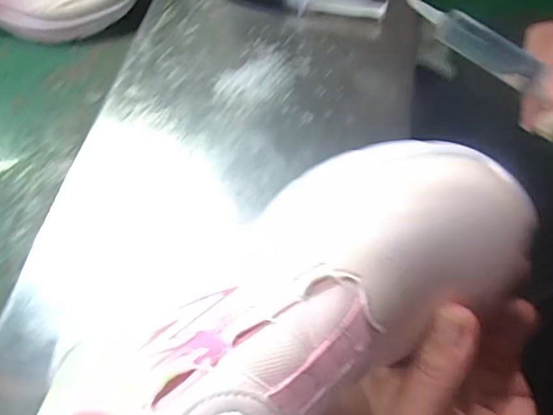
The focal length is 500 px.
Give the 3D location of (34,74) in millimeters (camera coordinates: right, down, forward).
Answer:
(-207, -115, 425)

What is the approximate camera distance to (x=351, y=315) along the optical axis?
0.601ft

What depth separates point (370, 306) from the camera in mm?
187

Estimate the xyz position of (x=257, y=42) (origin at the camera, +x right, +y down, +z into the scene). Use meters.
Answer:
(-0.015, -0.138, 0.407)

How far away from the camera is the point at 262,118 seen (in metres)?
0.38

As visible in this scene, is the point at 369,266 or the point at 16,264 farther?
the point at 16,264

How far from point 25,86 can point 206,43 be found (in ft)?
0.52

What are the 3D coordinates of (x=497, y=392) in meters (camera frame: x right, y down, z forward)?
(0.108, 0.089, 0.252)

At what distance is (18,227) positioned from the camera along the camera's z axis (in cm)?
37.3

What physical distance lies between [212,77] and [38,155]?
0.496 ft

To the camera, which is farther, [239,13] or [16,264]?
[239,13]

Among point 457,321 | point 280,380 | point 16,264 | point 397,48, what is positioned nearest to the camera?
point 280,380

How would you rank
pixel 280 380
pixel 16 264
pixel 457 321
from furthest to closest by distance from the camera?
pixel 16 264
pixel 457 321
pixel 280 380

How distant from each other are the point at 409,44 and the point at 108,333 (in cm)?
32.7

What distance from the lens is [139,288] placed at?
24.1cm

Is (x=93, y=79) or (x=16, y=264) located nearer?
(x=16, y=264)

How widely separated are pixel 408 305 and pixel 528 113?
0.13m

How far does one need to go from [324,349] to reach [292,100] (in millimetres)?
245

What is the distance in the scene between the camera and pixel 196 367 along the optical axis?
0.17 meters

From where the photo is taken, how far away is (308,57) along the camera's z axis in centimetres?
40.3

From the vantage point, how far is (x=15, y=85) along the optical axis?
42.0cm

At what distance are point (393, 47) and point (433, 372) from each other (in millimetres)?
299

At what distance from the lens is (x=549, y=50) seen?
9.22 inches
